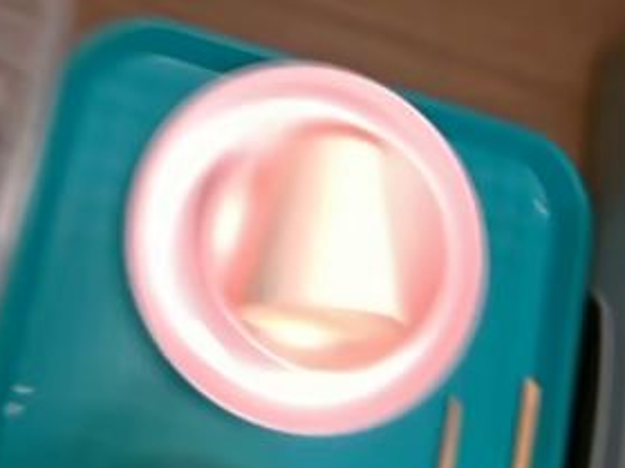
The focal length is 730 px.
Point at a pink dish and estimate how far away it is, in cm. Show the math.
Location: (283, 108)
Edges: (306, 66), (306, 433)
Size in pixels = 433 − 66 = 367 px
True size ≈ 18.8 cm
Depth = focal length × true size ÷ size in pixels = 730 × 18.8 ÷ 367 = 37.4 cm
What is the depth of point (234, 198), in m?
0.342
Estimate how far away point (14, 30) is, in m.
0.352
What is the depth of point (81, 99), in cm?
36.1
